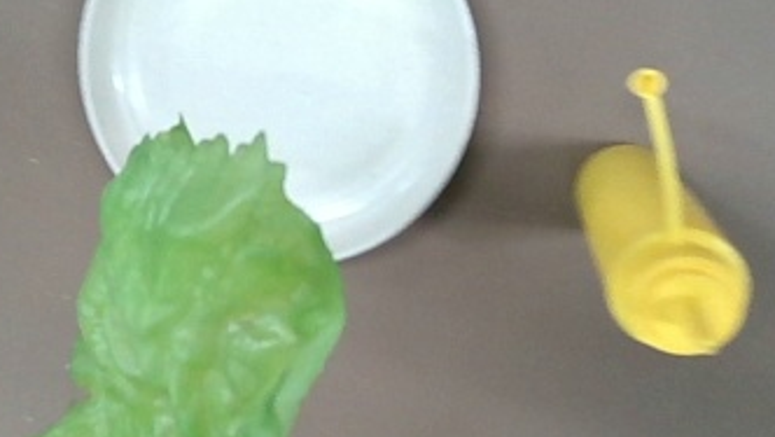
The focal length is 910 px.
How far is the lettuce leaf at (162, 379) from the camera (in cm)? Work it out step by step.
True size ≈ 4.5 cm
Edges: (78, 343), (288, 434)
Size in pixels = √((288 − 78)² + (434 − 343)²) = 229 px
Depth = focal length × true size / size in pixels = 910 × 4.5 / 229 = 17.9 cm
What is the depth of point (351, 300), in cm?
49.7
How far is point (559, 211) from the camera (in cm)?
46.3
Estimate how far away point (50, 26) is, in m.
0.48
